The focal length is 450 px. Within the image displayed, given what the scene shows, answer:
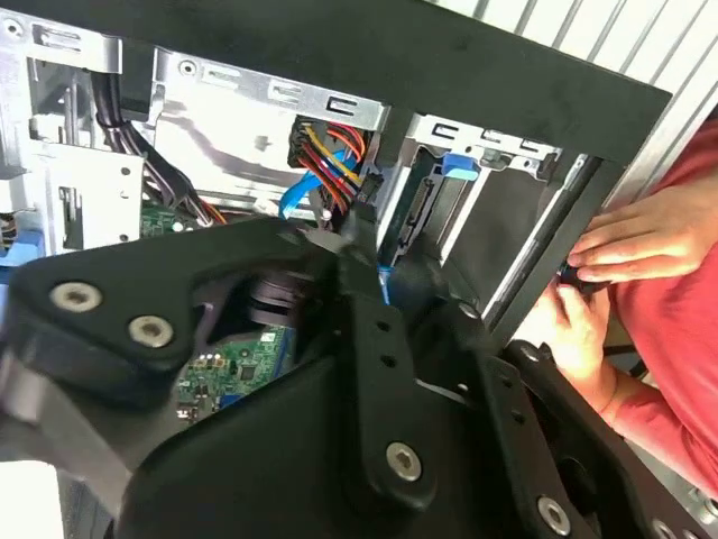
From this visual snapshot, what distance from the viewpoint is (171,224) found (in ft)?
1.127

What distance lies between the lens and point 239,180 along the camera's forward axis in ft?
1.171

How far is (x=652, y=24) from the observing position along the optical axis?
1.217 feet

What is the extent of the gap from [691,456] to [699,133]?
1.432 feet

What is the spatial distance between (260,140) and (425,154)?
16.8 centimetres

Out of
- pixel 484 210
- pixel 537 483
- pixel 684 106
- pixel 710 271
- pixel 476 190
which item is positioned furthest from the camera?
pixel 710 271

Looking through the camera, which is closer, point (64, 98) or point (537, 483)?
point (537, 483)

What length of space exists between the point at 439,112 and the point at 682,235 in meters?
0.381

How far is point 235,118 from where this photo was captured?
327 mm

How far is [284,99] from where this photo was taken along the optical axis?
161mm

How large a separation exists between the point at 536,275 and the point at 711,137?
445 millimetres

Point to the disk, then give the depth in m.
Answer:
(424, 208), 0.229 m

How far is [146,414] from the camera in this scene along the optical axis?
2.58 inches

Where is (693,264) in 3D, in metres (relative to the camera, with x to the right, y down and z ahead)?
(0.336, -0.003, 0.439)

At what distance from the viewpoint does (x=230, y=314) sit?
0.336 ft

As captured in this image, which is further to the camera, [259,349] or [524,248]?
[259,349]

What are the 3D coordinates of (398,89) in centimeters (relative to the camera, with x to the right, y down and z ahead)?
(1.6, -6.7, 16.6)

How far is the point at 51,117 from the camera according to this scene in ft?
0.512
